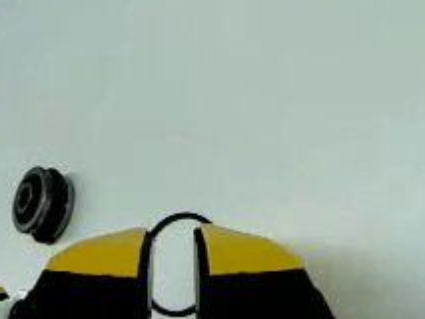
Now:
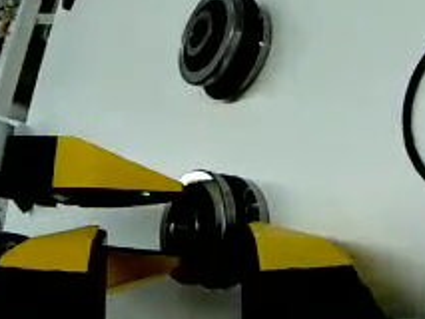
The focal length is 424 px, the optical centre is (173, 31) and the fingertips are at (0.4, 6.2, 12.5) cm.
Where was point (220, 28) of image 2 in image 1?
[37, 195]
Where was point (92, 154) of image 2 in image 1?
out of view
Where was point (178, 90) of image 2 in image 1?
[12, 232]
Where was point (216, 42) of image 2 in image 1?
[35, 205]
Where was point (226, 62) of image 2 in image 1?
[41, 220]
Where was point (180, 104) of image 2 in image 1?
[13, 242]
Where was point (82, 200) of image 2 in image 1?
out of view
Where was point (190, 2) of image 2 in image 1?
[21, 165]
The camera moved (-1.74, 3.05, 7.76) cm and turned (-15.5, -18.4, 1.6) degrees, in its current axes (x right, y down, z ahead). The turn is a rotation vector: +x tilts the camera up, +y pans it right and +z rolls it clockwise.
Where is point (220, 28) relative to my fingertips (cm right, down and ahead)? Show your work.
Same point in image 1: (37, 195)
Lens distortion: too large to triangulate
Estimated depth ≈ 16.1 cm
Right of the camera = (x - centre x) · depth / focal length = (220 - 173) · 16.1 / 424 = 1.8 cm
Down from the camera = (y - centre y) · depth / focal length = (28 - 31) · 16.1 / 424 = -0.1 cm
Offset = (right, down, depth) - fingertips = (1.8, -0.1, 16.1) - (0.4, 6.2, 12.5) = (1.4, -6.3, 3.6) cm
Would the fingertips close on that exact spot? no
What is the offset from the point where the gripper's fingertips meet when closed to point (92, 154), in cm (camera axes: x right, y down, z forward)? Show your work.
Same point in image 1: out of view, so can't triangulate
Estimated depth ≈ 14.3 cm
Right of the camera ≈ -2.9 cm
Down from the camera ≈ 4.3 cm
Offset = (right, down, depth) - fingertips = (-2.9, 4.3, 14.3) - (0.4, 6.2, 12.5) = (-3.3, -1.9, 1.8) cm
Would the fingertips close on that exact spot? no
